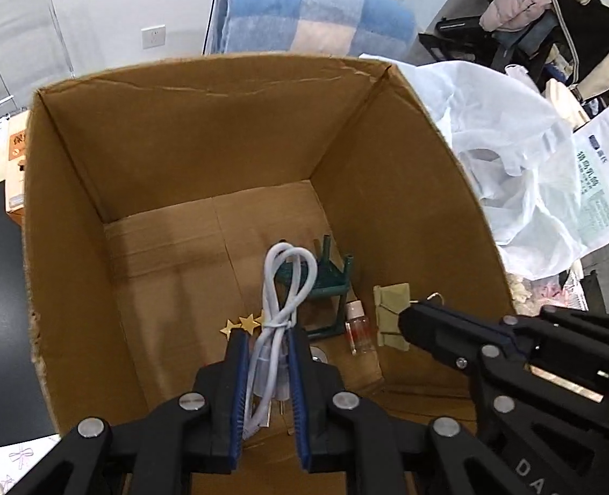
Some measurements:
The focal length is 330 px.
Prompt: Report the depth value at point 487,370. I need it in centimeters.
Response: Roughly 9.5 centimeters

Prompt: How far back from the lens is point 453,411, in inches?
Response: Roughly 9.2 inches

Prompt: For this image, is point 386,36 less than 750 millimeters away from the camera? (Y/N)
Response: Y

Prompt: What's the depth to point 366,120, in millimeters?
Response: Roughly 289 millimeters

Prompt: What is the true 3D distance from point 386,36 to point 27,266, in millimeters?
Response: Roughly 694 millimeters

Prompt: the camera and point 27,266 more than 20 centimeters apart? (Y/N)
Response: N

